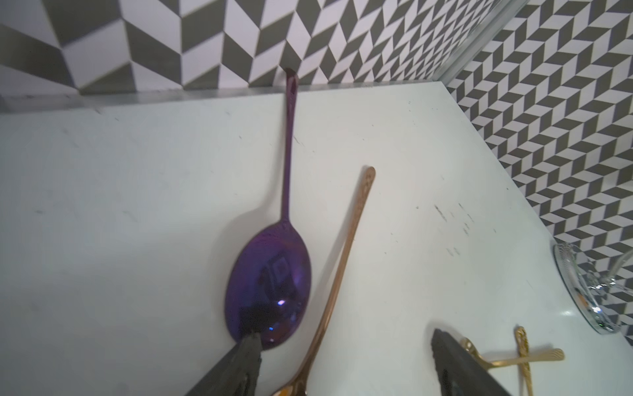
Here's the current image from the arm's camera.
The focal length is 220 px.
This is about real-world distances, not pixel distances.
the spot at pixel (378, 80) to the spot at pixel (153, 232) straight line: 13 inches
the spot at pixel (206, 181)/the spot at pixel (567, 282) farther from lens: The spot at pixel (567, 282)
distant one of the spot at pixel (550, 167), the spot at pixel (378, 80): The spot at pixel (550, 167)
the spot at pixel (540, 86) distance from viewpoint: 17 inches
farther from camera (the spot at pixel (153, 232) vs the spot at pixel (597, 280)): The spot at pixel (597, 280)
